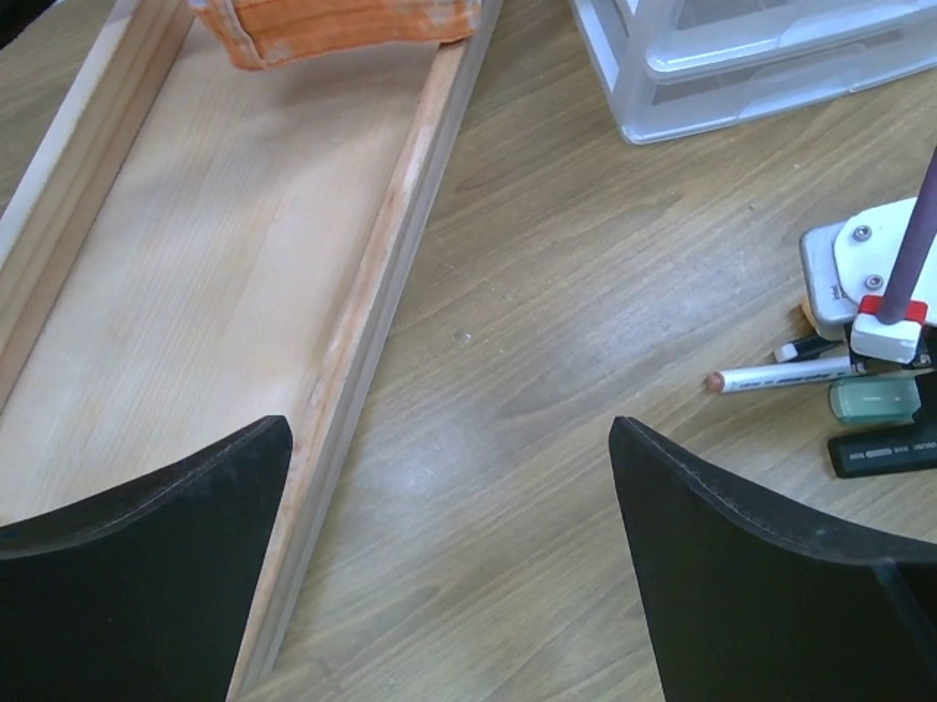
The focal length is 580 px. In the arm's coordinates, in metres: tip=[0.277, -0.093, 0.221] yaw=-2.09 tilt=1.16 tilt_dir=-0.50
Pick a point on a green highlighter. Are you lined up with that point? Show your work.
Green highlighter: at (883, 398)
Where the gripper would land if it went straight down: (477, 485)
Error right in the picture ~ 0.240 m
Error up in the picture ~ 0.047 m
Picture right, in the arm's axes = (cos(yaw), sin(yaw)) = (cos(-2.09), sin(-2.09)) = (-0.496, -0.868)
Picture up, in the arm's axes = (-sin(yaw), cos(yaw)) = (0.868, -0.496)
Move = error right * picture right + error up * picture up = 0.240 * (-0.496, -0.868) + 0.047 * (0.868, -0.496) = (-0.078, -0.232) m
Target = tip + move = (0.277, -0.093) + (-0.078, -0.232) = (0.199, -0.325) m
Length of the move = sqrt((-0.078)**2 + (-0.232)**2) = 0.245 m
Lined up (within 0.02 m)? 0.245 >= 0.02, so no
